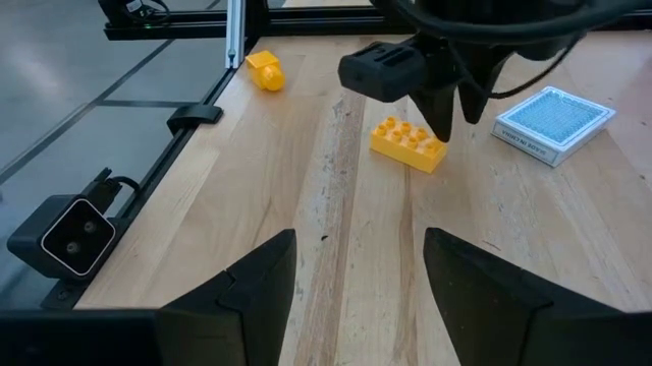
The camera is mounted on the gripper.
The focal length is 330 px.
Width-wise, the orange brick comes in at 0.04 meters.
Based on the photo, the length of the orange brick is estimated at 0.07 meters.
By my estimate, the orange brick is 0.29 meters from the camera.
